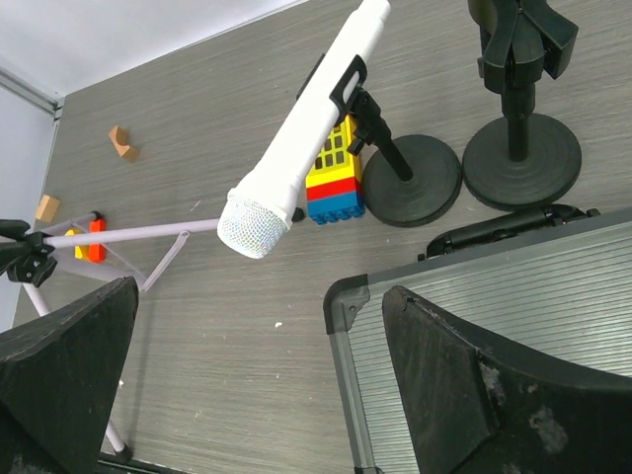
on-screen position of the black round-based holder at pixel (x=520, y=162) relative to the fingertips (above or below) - above
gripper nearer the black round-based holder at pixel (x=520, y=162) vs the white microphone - the white microphone
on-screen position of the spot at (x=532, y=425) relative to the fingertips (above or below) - below
